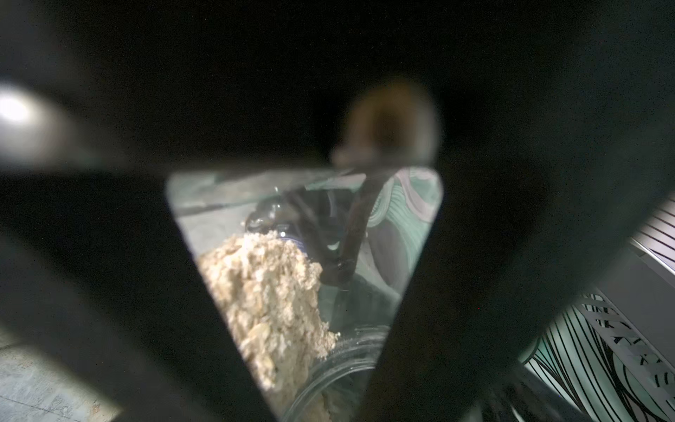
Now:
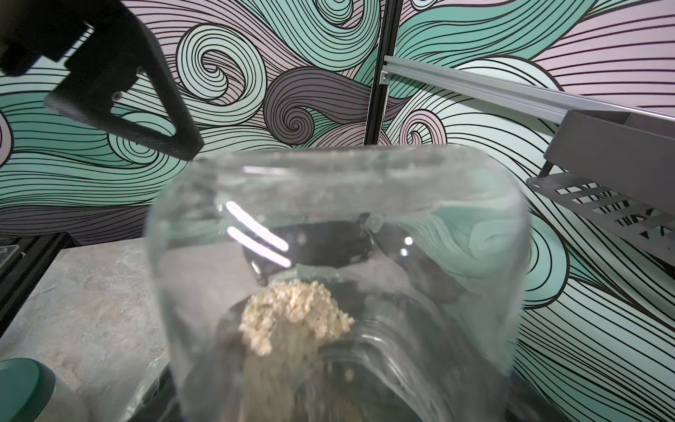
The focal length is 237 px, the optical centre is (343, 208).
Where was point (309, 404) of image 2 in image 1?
moved
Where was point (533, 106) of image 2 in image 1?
hidden
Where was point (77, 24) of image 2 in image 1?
moved
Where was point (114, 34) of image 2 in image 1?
moved
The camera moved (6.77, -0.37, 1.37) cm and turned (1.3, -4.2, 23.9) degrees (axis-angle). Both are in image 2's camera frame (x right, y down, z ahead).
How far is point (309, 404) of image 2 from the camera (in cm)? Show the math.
In image 1: it moved, so can't triangulate
Depth by eye ≈ 6.2 cm
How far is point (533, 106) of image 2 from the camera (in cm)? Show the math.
In image 1: hidden, so can't triangulate
Depth by eye ≈ 30.9 cm
